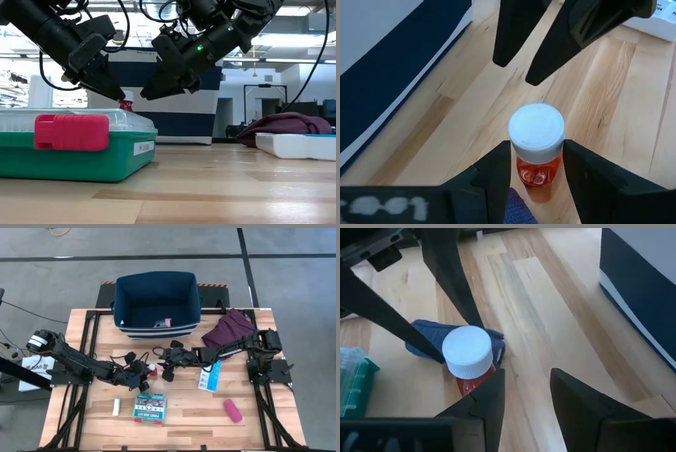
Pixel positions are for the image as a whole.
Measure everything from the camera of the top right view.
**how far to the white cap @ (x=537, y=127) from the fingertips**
1.3 centimeters

